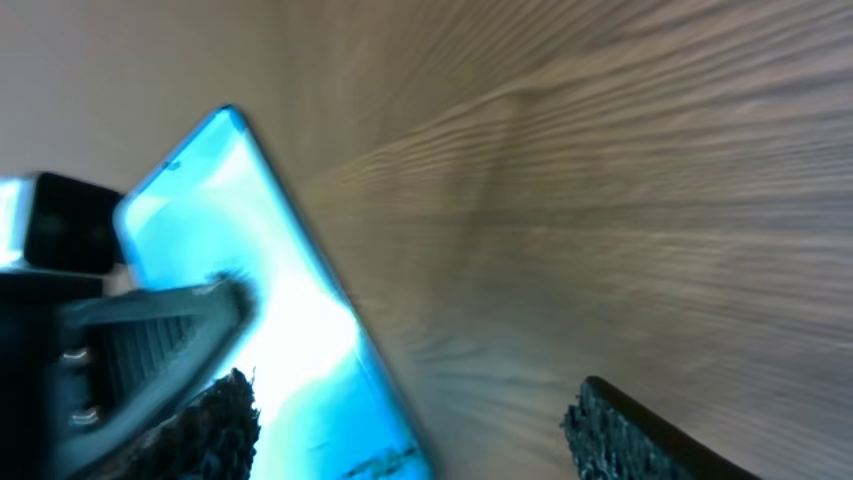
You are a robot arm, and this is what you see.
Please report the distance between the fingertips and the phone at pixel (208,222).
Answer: Around 3.9 inches.
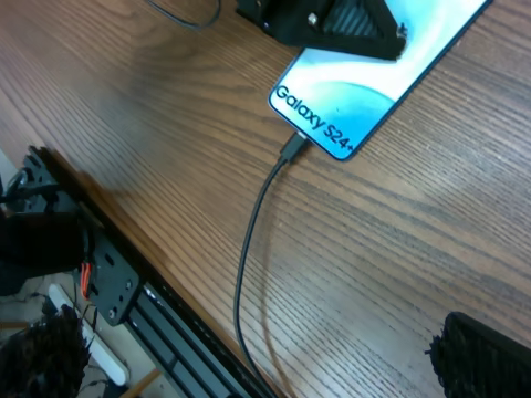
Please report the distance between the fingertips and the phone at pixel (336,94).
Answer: Around 8.4 inches.
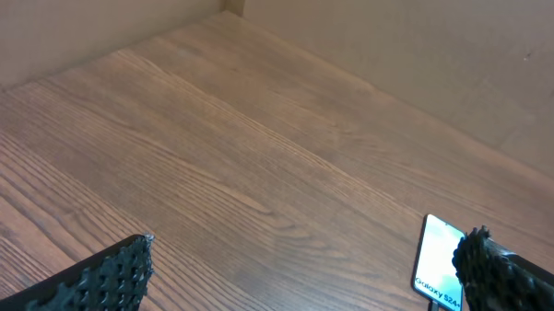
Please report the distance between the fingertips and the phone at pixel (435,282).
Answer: Around 17.7 inches.
